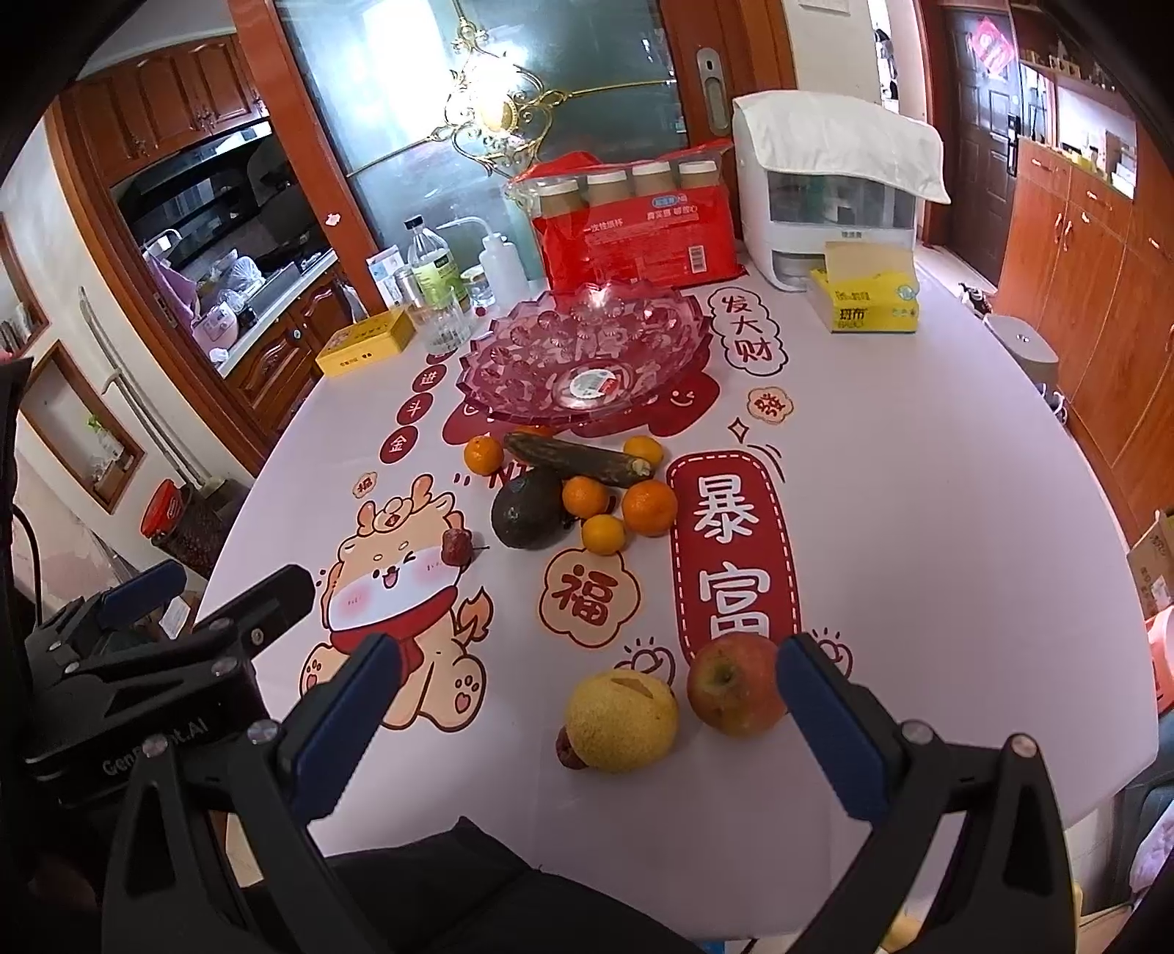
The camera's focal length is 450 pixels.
Work out how far the red apple at [735, 697] is from the camera's viewpoint.
A. 12.1cm
B. 22.7cm
B.

Work out how far the avocado at [532, 518] is from the camera's viewpoint.
A. 35.6cm
B. 74.3cm
A.

Quick one: is the avocado at [532, 518] under 3.5cm wide?
A. Yes
B. No
B.

Based on this photo, what's the distance between the red apple at [735, 697] and the avocado at [532, 518]?
A. 20.6cm
B. 13.0cm
C. 32.6cm
D. 51.5cm
A.

